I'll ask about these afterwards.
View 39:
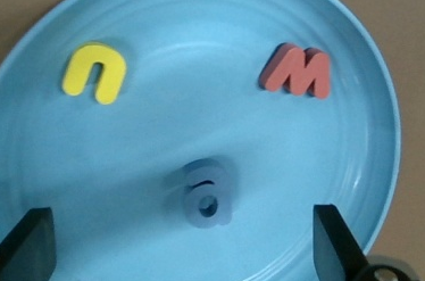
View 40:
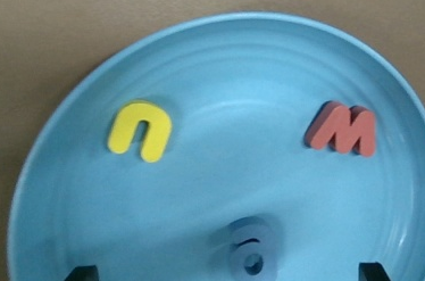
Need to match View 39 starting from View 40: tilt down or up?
down
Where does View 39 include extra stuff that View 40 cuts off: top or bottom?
bottom
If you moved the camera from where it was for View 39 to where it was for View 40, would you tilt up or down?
up
